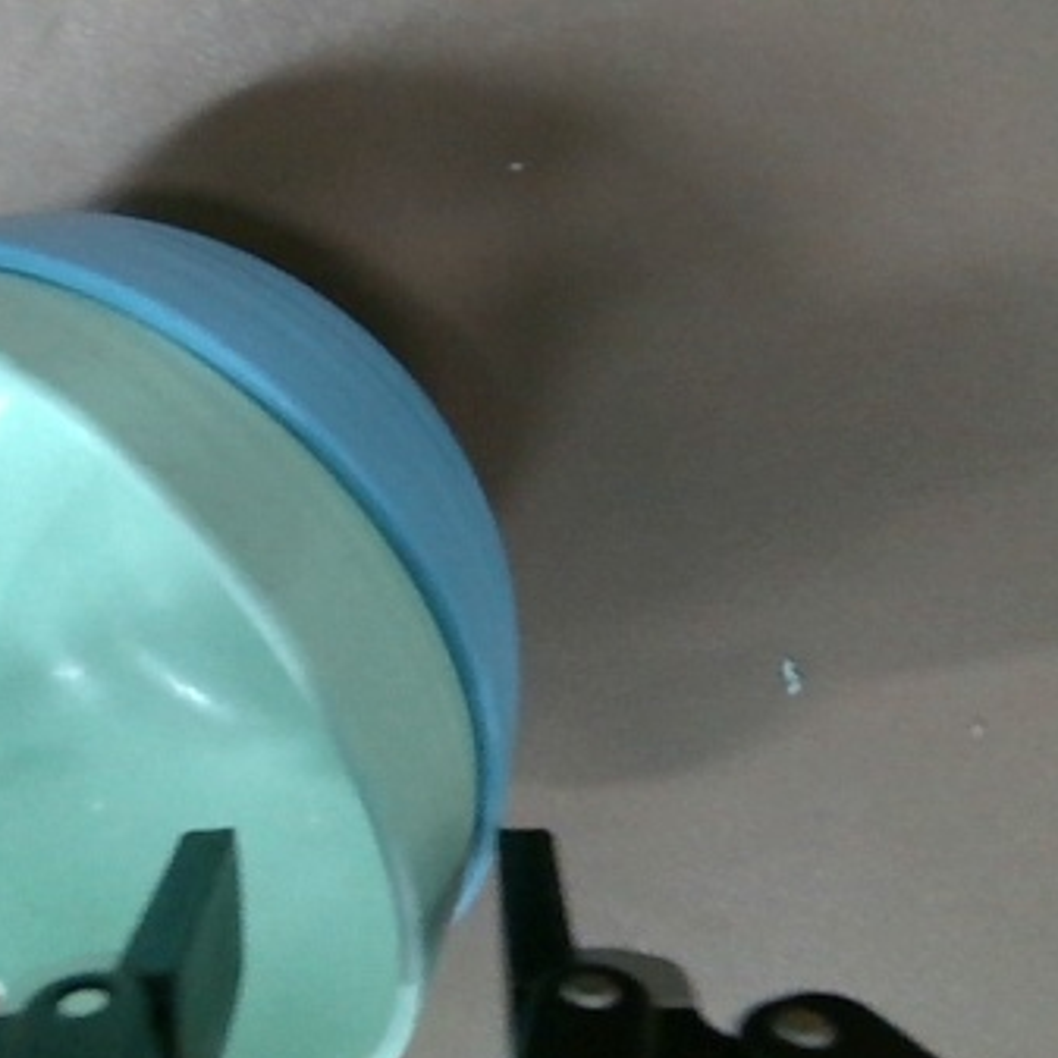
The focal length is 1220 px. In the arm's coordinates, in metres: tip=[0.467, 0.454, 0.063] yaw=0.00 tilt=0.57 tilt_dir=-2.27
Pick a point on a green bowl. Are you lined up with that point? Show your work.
Green bowl: at (36, 604)
Spot straight below the gripper: (527, 597)
Offset right in the picture: about -0.083 m
Offset up in the picture: about -0.001 m
Picture right, in the arm's axes = (cos(yaw), sin(yaw)) = (cos(0.00), sin(0.00)) = (1.000, 0.000)
Picture up, in the arm's axes = (-sin(yaw), cos(yaw)) = (0.000, 1.000)
Move = offset right * picture right + offset up * picture up = -0.083 * (1.000, 0.000) + (-0.001) * (0.000, 1.000) = (-0.083, -0.001) m
Goal = tip + move = (0.467, 0.454) + (-0.083, -0.001) = (0.384, 0.453) m
Distance to move = sqrt((-0.083)^2 + (-0.001)^2) = 0.083 m
Lined up (within 0.02 m)? 0.083 >= 0.02, so no
